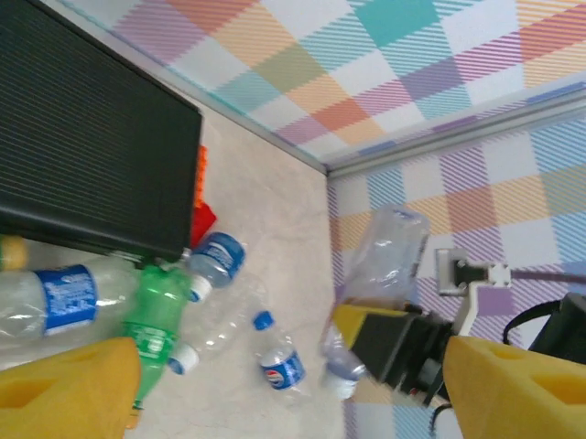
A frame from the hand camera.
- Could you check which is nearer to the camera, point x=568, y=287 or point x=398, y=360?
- Between point x=568, y=287 and point x=398, y=360, the one closer to the camera is point x=398, y=360.
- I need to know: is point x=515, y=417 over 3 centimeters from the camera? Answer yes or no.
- Yes
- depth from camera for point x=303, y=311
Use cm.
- Point x=303, y=311 is at a depth of 69.1 centimeters.
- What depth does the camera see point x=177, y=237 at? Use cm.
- The camera is separated from point x=177, y=237 by 39.8 centimeters.
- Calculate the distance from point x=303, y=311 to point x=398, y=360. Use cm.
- The straight-line distance between point x=303, y=311 and point x=398, y=360 is 41.6 centimeters.
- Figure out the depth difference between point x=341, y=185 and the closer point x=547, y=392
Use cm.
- Along the optical axis, point x=341, y=185 is offset behind point x=547, y=392 by 88.3 centimeters.
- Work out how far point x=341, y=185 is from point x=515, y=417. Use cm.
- The estimated distance from point x=515, y=417 to point x=341, y=185 is 89.5 centimeters.
